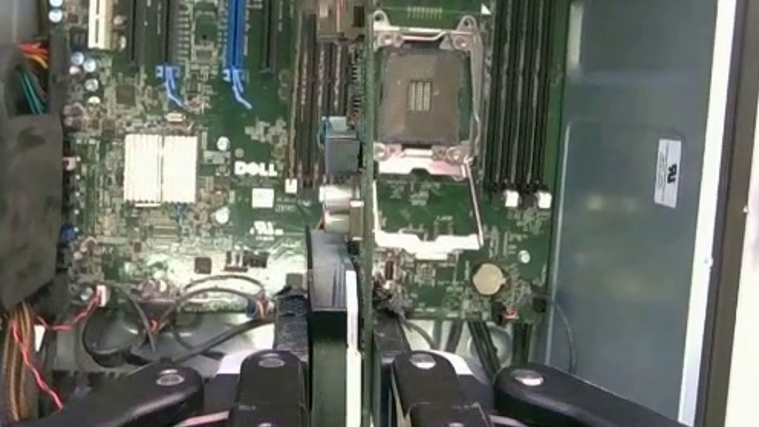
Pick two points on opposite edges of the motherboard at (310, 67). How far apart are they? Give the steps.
Physical size ≈ 30.9 cm
Opposite edges: (63, 57), (561, 78)
Apparent size = sqrt((561 - 63)^2 + (78 - 57)^2) = 498 px
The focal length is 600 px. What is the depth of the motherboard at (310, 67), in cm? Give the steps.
Depth = focal length * physical size / apparent size = 600 * 30.9 / 498 = 37.2 cm
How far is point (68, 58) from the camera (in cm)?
36.5
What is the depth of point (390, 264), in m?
0.371
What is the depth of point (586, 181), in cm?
34.5
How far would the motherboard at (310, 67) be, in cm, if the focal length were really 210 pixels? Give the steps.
Depth = focal length * physical size / apparent size = 210 * 30.9 / 498 = 13.0 cm
